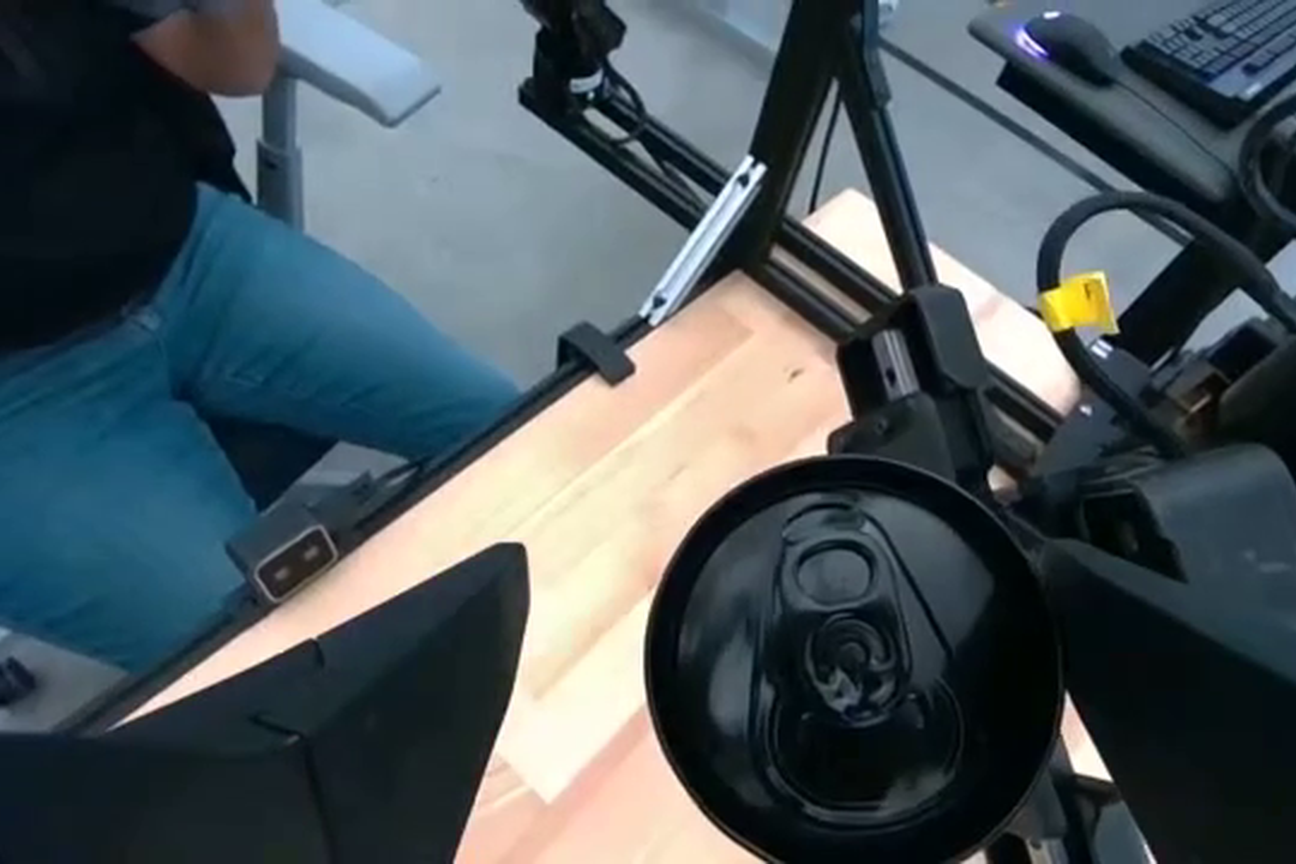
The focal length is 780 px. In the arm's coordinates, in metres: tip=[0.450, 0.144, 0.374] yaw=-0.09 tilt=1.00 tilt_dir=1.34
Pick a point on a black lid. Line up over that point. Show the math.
Black lid: at (855, 663)
Where the gripper would land: below the image
Error right in the image ≈ 0.006 m
Error up in the image ≈ -0.013 m, after correcting for the viewing angle (in raw pixels, the point is above the landing spot)
Image right, in the arm's axes = (cos(yaw), sin(yaw)) = (cos(-0.09), sin(-0.09)) = (0.996, -0.090)
Image up, in the arm's axes = (-sin(yaw), cos(yaw)) = (0.090, 0.996)
Move = error right × image right + error up × image up = 0.006 × (0.996, -0.090) + (-0.013) × (0.090, 0.996) = (0.005, -0.013) m
New position = tip + move = (0.450, 0.144) + (0.005, -0.013) = (0.455, 0.131) m
Distance to move = √(0.005² + (-0.013)²) = 0.014 m
Already lined up (within 0.02 m)? 0.014 < 0.02, so yes
